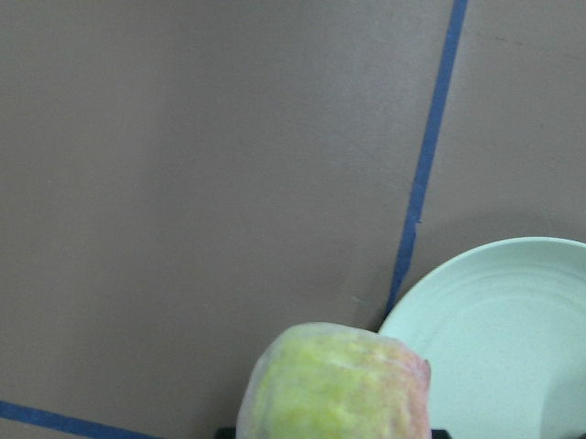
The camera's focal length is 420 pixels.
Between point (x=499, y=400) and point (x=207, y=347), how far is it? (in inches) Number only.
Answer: 7.5
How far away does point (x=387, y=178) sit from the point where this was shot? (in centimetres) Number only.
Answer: 29.3
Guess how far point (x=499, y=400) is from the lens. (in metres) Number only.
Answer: 0.272
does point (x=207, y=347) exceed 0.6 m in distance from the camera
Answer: no
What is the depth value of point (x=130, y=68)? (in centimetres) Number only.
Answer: 29.6
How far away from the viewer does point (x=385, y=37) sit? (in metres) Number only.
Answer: 0.304
